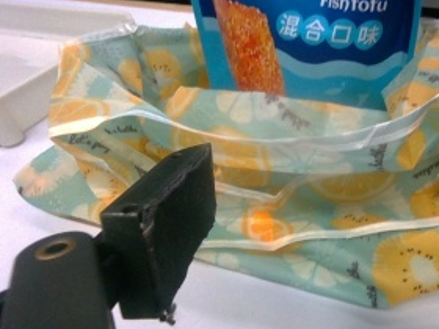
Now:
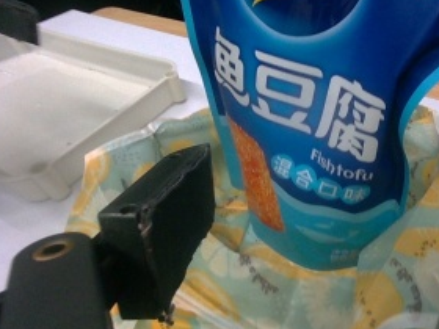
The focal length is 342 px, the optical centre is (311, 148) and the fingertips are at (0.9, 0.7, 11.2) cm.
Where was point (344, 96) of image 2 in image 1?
out of view
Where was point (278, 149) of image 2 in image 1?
[284, 5]
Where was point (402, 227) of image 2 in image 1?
[417, 60]
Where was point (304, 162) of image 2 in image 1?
[314, 12]
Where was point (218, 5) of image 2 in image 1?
out of view
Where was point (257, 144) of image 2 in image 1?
[259, 11]
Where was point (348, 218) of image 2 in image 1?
[360, 74]
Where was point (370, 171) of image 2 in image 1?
out of view
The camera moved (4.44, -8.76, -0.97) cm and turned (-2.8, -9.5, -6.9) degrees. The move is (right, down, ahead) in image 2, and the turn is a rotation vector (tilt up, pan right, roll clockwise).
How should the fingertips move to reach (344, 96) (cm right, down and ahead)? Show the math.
Same point in image 1: out of view, so can't triangulate
Estimated depth ≈ 15.7 cm
Right of the camera = (x − centre x) × depth / focal length = (344 − 311) × 15.7 / 342 = 1.5 cm
Down from the camera = (y − centre y) × depth / focal length = (96 − 148) × 15.7 / 342 = -2.4 cm
Offset = (right, down, depth) − fingertips = (1.5, -2.4, 15.7) − (0.9, 0.7, 11.2) = (0.6, -3.1, 4.5) cm
Would the fingertips close on that exact spot? no
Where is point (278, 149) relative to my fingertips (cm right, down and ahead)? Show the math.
Same point in image 1: (284, 5)
Lens distortion: small
Without the rotation = (284, 5) rotated by (2.8, 9.5, 6.9) degrees = (360, -15)
Disparity in y = -15 − 149 = -164 px
Pixels from centre = -15 − 148 = -163 px
Depth = (focal length × move down − pixels from centre × move ahead) / disparity = (342 × (-8.76) − (-163) × (-0.97)) / (-164) = (-2995.92 − 158.11) / (-164) = -3154.03 / (-164) = 19.2 cm
Right of the camera = (x − centre x) × depth / focal length = (278 − 311) × 19.2 / 342 = -1.9 cm
Down from the camera = (y − centre y) × depth / focal length = (149 − 148) × 19.2 / 342 = 0.1 cm
Offset = (right, down, depth) − fingertips = (-1.9, 0.1, 19.2) − (0.9, 0.7, 11.2) = (-2.8, -0.6, 8.0) cm
Would the fingertips close on that exact spot? no
